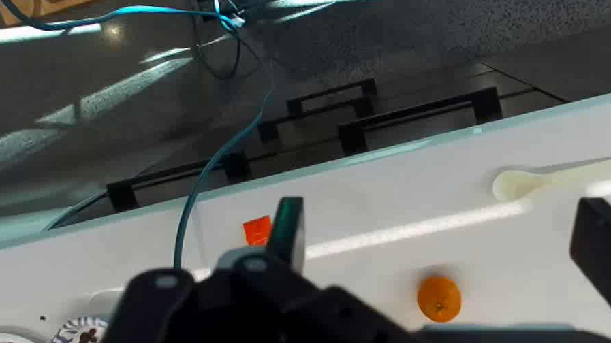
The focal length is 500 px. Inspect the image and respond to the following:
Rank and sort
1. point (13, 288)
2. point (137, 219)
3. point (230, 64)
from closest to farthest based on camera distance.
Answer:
1. point (137, 219)
2. point (13, 288)
3. point (230, 64)

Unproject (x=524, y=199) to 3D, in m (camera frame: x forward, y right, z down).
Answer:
(0.552, 0.249, 0.032)

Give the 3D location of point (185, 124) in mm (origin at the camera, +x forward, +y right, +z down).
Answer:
(1502, -350, -140)

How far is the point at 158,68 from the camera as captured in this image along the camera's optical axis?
147.3 centimetres

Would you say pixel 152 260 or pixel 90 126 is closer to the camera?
pixel 152 260

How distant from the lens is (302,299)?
97mm

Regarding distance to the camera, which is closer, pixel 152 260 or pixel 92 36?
pixel 152 260

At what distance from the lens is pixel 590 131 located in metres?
0.52

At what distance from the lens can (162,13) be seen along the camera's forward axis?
1417mm

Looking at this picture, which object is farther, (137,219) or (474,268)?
(137,219)

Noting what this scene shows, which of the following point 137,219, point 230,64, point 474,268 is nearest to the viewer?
point 474,268

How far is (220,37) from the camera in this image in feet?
4.65

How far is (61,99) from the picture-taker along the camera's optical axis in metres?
1.55

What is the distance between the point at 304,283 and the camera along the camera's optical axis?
109 mm

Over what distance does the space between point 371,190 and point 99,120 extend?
1202 mm

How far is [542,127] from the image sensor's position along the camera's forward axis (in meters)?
0.53

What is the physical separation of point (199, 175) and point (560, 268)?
1.565 ft

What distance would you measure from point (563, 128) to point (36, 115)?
152.3cm

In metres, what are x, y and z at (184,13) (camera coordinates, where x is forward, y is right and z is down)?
(1.398, -0.328, -0.433)

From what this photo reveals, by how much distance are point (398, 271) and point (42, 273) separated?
46.5 centimetres

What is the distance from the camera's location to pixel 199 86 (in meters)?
1.47

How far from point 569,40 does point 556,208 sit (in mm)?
909

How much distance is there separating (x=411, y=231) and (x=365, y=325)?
1.686 ft
